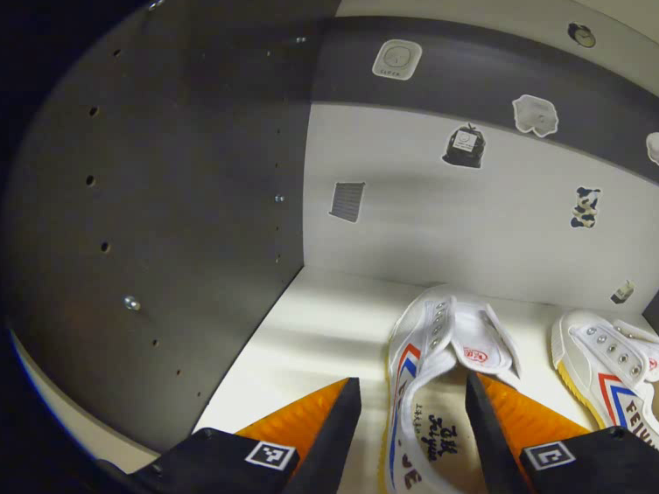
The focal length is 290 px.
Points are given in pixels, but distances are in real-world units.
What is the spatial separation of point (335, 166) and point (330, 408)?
24.5 cm

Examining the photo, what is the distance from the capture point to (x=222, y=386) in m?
0.19

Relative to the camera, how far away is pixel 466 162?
23.4cm

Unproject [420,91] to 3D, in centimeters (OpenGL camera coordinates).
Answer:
(7.3, 16.9, -21.7)

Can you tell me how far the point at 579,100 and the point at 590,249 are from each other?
19.9 cm

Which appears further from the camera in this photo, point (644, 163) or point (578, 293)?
point (578, 293)

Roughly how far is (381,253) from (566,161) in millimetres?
235

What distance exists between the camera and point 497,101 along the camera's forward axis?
0.20m

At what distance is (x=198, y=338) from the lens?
0.540ft

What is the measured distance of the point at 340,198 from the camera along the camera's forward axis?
11.59 inches

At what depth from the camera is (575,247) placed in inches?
8.82

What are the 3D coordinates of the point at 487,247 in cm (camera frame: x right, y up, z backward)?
(16.8, 0.1, -26.4)

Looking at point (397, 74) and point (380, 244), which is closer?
point (397, 74)

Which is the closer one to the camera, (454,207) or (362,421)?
(362,421)

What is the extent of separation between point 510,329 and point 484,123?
0.811 feet

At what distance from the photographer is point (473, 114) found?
210mm

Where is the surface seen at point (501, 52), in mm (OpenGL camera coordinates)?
(140, 220, -167)

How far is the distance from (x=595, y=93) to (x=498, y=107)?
119 millimetres

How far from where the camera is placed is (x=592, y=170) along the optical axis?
18.1 centimetres

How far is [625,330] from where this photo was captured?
122mm

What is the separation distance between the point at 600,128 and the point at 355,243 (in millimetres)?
313
